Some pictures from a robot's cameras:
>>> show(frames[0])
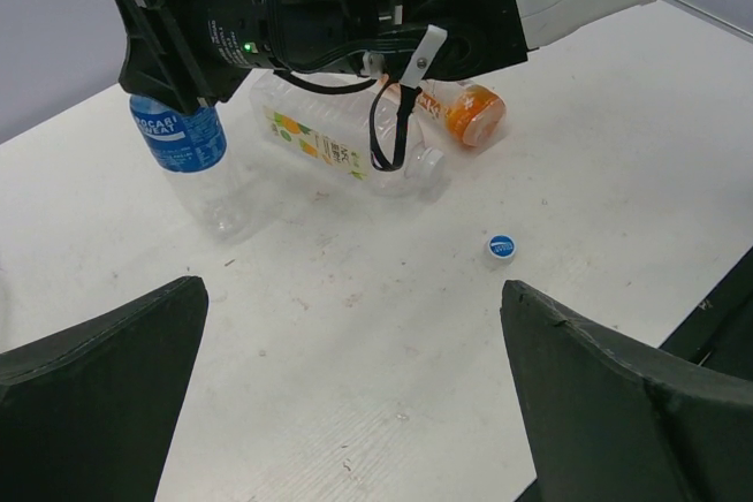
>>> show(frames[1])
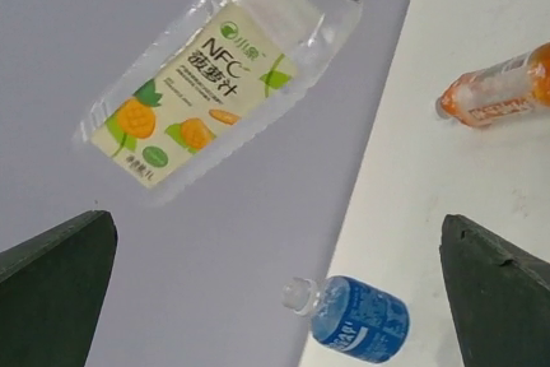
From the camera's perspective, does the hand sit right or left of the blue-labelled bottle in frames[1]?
left
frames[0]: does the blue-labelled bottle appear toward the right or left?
left
